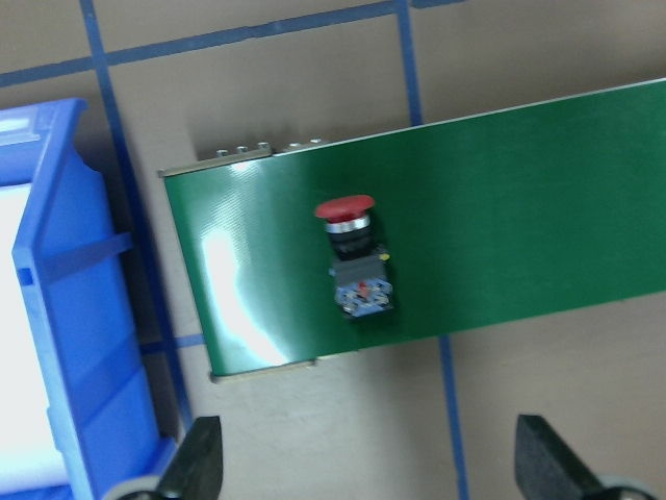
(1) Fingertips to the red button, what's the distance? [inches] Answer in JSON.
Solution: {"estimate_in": 7.2}
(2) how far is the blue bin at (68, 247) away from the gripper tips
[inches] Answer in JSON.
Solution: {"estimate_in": 9.8}
